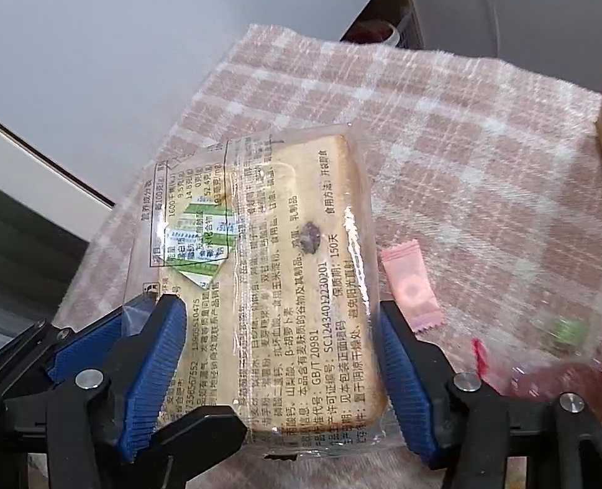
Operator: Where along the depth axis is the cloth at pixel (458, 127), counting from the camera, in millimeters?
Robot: Roughly 210 mm.
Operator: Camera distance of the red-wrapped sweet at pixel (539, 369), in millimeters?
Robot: Roughly 148 mm.
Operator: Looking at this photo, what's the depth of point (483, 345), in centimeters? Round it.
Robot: Roughly 16 cm.
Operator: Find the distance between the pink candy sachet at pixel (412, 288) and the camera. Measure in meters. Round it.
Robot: Roughly 0.19 m.
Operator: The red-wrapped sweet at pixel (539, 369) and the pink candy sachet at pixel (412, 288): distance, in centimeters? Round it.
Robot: Roughly 8 cm.
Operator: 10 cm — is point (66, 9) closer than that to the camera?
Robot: No.
